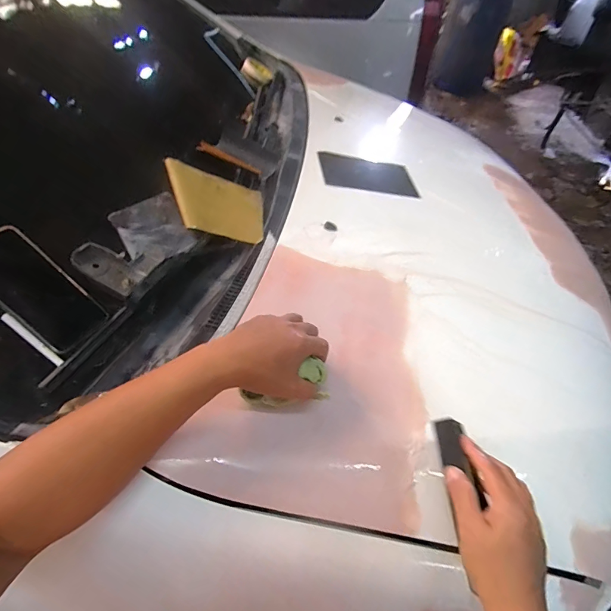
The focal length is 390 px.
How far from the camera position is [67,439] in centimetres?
33.1

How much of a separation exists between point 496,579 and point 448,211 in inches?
27.31

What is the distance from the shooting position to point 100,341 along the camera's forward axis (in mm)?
485

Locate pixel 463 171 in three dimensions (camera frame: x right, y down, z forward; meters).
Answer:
(0.437, -0.370, 1.077)

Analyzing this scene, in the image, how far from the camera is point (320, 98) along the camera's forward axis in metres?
1.19

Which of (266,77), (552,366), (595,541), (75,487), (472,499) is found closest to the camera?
(75,487)

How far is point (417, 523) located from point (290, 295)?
0.35m

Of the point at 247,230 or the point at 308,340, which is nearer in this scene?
the point at 308,340

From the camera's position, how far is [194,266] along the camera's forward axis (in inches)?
23.98

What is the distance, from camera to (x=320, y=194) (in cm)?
80.8

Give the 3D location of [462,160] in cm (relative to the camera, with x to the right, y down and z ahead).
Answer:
(45.8, -42.4, 113.8)

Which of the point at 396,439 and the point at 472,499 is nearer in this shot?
the point at 472,499

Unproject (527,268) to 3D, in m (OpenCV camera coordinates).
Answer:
(0.456, -0.076, 0.802)

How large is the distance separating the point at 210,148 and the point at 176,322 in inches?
15.29

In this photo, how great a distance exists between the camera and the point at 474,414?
57.5 centimetres

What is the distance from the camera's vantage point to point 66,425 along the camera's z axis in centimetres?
34.1

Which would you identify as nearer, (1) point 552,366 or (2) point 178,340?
(2) point 178,340

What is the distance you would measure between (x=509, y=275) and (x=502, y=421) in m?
0.33

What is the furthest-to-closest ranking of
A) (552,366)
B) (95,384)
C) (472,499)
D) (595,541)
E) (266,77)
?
(266,77)
(552,366)
(595,541)
(95,384)
(472,499)

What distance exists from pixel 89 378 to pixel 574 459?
2.222ft

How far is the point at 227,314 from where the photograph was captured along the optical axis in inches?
22.10

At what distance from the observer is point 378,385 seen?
0.54 metres

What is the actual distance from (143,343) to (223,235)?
23.6cm
